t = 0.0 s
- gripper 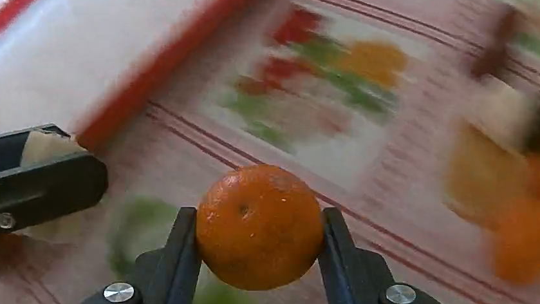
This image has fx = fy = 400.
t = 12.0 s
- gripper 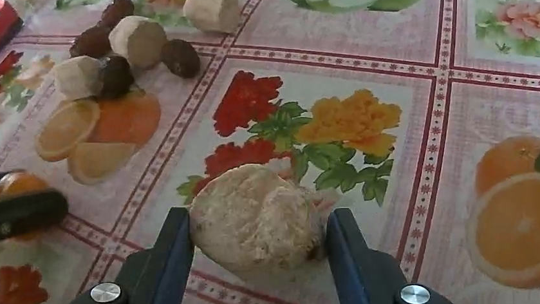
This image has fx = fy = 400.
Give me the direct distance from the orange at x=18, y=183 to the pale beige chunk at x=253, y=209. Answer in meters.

0.131 m

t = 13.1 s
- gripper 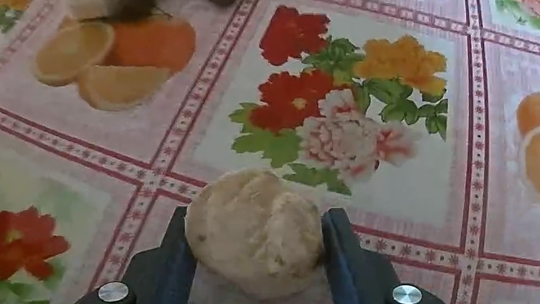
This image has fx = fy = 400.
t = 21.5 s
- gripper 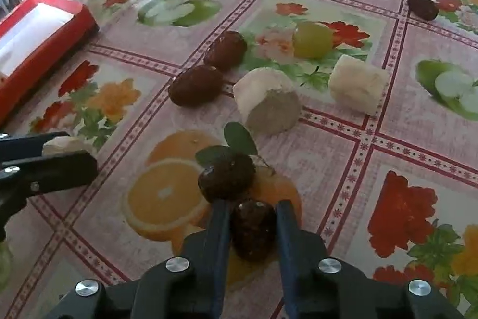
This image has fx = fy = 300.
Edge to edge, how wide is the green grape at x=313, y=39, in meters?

0.025 m

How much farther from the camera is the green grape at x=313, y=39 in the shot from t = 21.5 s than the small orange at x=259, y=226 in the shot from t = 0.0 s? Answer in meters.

0.071 m

